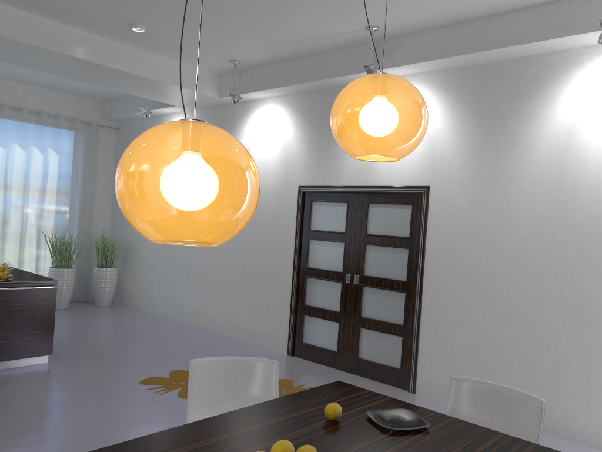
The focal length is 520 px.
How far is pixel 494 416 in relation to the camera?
109 inches

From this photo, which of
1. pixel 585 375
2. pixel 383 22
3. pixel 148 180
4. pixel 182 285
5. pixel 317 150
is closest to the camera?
pixel 148 180

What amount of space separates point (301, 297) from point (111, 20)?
11.9ft

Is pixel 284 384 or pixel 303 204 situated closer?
pixel 284 384

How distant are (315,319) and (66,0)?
4.14m

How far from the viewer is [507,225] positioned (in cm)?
462

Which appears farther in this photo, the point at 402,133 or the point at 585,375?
the point at 585,375

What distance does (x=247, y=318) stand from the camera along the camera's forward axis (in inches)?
270

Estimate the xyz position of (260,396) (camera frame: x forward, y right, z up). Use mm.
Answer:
(2954, -228, -968)

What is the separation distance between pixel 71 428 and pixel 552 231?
13.4ft

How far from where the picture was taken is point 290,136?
6.46 m

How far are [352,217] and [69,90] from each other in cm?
552

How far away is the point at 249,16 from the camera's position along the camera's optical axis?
487 cm

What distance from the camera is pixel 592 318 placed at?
13.6 feet

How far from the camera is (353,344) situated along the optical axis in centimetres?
571

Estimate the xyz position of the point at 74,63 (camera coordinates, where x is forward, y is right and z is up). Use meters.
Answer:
(5.79, -2.52, 1.80)

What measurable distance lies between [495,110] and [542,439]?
9.27 feet

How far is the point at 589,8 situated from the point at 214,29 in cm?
334

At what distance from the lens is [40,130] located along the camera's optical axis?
8.37 m

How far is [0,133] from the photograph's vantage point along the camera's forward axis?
7.94 m

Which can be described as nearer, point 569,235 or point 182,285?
point 569,235

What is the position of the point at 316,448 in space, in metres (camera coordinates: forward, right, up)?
(1.91, 0.06, -0.81)

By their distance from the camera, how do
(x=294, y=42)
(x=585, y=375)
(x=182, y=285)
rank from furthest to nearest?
(x=182, y=285)
(x=294, y=42)
(x=585, y=375)
